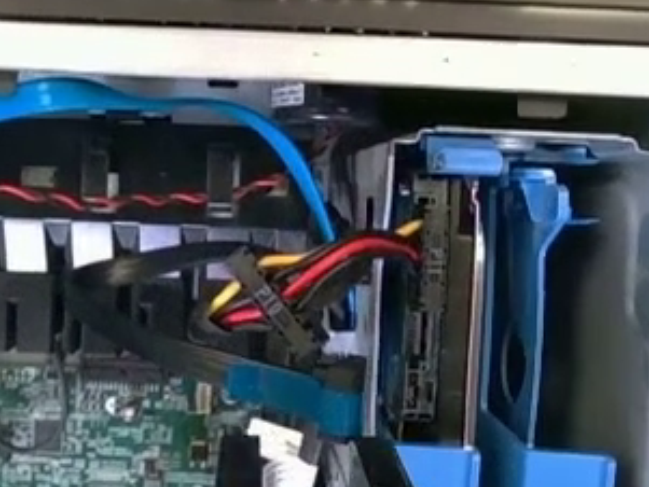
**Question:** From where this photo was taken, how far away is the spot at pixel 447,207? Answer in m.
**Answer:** 0.208 meters

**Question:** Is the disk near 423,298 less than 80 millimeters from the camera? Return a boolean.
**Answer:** false

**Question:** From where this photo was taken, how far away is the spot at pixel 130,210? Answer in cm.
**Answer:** 24.9 centimeters

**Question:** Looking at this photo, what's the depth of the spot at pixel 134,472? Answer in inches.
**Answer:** 13.4 inches

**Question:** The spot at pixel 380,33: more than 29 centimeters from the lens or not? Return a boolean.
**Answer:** false

